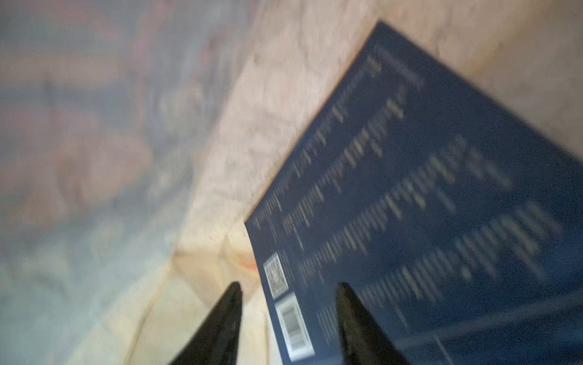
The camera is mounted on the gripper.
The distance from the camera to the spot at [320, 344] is 133 millimeters.
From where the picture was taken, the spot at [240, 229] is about 219 millimeters away.
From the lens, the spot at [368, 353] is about 60 millimeters away.
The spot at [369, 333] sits 66 millimeters from the camera.
